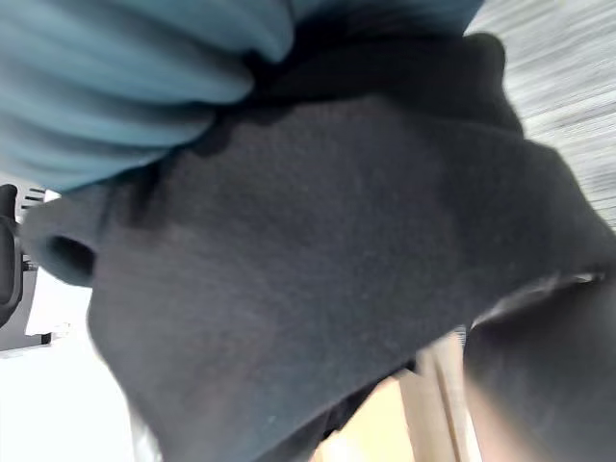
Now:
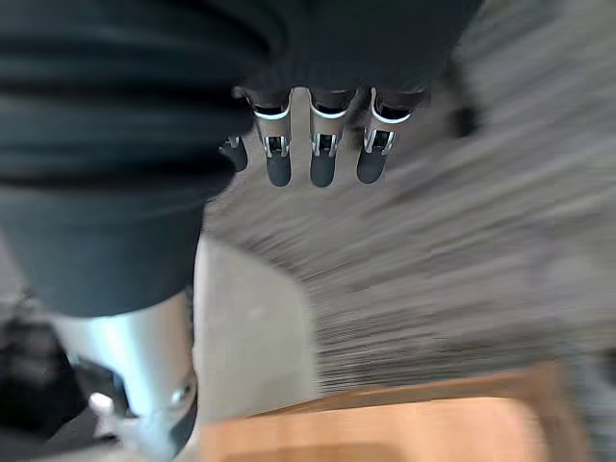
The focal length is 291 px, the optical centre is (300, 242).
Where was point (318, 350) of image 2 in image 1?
hidden
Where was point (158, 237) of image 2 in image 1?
on the gripper
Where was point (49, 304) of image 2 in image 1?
moved
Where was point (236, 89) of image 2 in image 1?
on the gripper
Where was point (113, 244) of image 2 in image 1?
moved
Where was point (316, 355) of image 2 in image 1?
hidden
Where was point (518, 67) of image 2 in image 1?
out of view
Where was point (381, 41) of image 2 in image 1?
on the gripper
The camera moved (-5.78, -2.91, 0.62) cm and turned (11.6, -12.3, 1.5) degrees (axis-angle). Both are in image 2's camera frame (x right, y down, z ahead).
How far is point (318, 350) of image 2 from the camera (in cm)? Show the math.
Match in image 1: hidden, so can't triangulate
Depth ≈ 103.1 cm
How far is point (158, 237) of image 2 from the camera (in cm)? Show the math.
Match in image 1: it moves with the camera, so can't triangulate
Depth ≈ 6.4 cm
